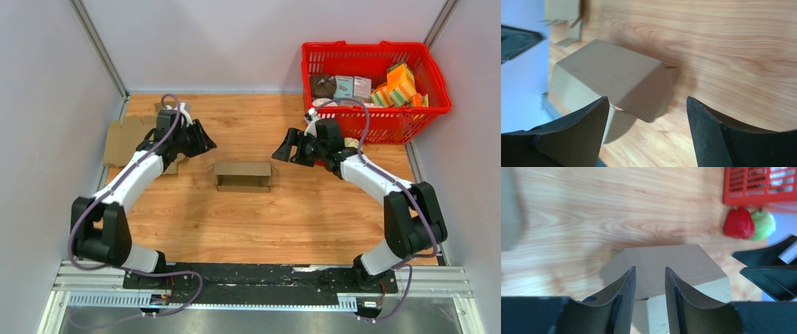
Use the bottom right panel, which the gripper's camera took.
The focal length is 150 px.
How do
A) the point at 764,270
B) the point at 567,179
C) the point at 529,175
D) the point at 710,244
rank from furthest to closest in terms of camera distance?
the point at 710,244 > the point at 764,270 > the point at 567,179 > the point at 529,175

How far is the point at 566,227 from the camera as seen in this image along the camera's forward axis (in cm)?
23.1

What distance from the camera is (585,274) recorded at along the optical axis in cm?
25.5

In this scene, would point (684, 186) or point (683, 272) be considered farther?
point (684, 186)

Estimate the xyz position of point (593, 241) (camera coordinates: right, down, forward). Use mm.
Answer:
(-99, -18, 256)

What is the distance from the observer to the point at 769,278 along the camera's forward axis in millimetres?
245

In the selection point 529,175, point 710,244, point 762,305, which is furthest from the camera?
point 710,244

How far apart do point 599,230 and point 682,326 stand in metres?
0.23

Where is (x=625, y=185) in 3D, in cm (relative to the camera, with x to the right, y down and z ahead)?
(-4.8, -12.1, 27.3)

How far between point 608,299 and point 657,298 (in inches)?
4.82

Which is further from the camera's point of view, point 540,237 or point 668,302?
point 540,237

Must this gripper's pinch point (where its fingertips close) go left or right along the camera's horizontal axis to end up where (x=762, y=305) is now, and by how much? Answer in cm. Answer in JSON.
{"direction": "right", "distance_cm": 2.5}

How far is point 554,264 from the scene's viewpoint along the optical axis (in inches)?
9.00

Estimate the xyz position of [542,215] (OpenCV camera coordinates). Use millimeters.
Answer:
(-156, -52, 213)

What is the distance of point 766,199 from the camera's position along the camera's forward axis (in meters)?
0.34

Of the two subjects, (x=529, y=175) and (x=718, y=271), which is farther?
(x=718, y=271)

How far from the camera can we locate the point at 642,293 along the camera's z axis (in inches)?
7.35

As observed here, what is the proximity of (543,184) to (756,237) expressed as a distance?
53.9 cm

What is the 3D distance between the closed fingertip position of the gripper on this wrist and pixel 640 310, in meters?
0.07

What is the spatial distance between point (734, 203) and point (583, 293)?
0.42 metres

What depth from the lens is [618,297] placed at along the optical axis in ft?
0.25

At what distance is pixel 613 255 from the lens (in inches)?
10.96

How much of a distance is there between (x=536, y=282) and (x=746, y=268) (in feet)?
1.09

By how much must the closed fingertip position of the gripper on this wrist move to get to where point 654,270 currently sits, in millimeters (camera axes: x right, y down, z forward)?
(6, 10, 73)

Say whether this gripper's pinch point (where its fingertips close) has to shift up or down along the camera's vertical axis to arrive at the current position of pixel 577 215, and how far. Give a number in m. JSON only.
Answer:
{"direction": "up", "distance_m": 0.076}

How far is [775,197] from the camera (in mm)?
320
